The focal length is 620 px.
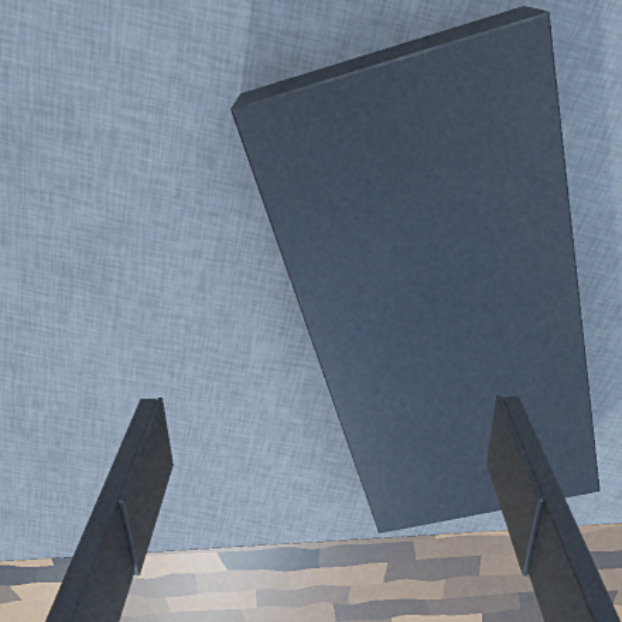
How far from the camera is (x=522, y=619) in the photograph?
14.93 inches

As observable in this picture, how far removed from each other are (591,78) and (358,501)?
229 millimetres

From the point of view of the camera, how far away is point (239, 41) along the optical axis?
224 mm

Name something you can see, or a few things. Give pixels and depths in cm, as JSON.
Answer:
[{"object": "box", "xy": [433, 256], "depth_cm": 23.1}]

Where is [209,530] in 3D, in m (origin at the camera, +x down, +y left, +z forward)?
(0.122, 0.056, 0.347)

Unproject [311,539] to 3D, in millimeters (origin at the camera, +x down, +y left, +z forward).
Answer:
(127, 0, 349)

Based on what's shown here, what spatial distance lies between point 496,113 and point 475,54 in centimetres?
2.1

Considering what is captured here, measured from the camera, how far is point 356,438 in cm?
27.4

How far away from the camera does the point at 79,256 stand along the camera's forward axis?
267 mm

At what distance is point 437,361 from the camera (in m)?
0.253

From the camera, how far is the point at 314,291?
0.239 m

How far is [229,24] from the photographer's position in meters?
0.221

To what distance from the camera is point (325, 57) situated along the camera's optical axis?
225 mm
